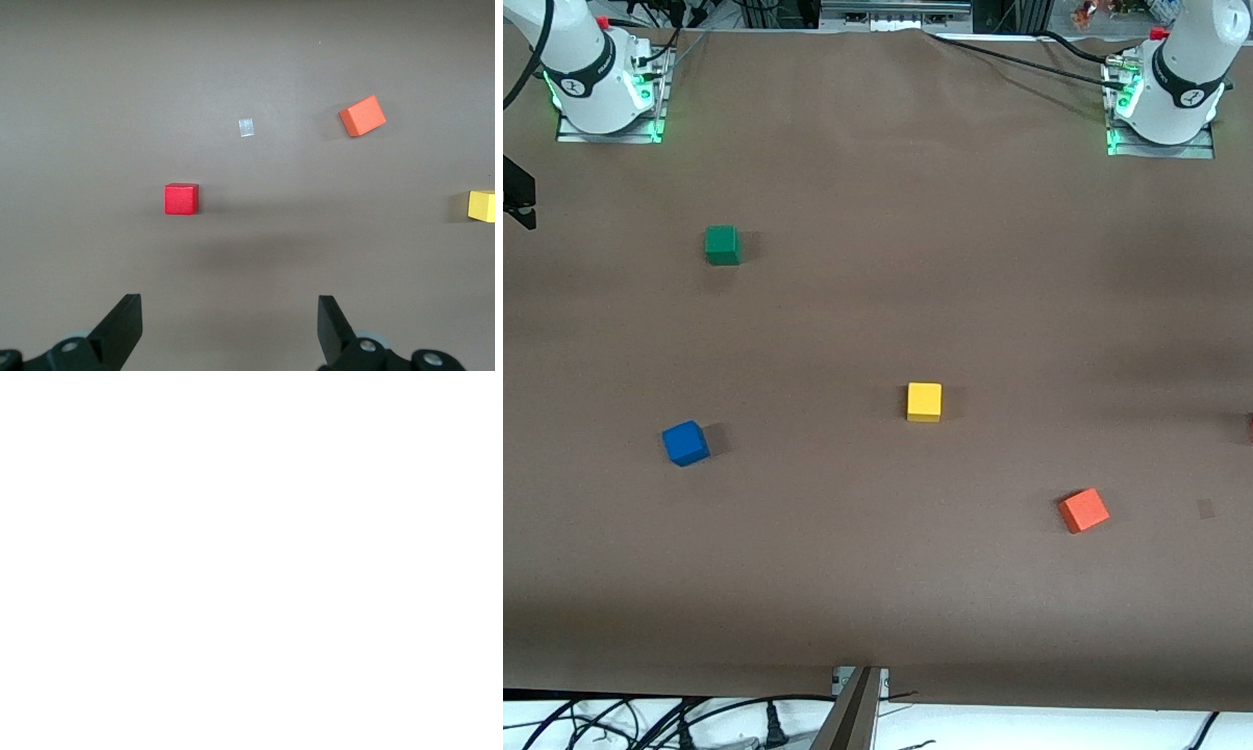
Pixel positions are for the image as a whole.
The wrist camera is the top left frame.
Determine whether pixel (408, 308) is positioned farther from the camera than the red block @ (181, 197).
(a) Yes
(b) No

a

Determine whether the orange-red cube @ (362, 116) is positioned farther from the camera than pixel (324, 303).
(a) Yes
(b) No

a

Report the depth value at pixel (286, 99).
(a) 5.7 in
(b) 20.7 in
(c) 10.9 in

b

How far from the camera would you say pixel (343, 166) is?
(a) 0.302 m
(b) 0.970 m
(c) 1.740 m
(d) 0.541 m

d

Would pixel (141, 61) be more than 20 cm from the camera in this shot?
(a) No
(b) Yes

b

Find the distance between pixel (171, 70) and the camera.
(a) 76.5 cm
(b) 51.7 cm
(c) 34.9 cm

b

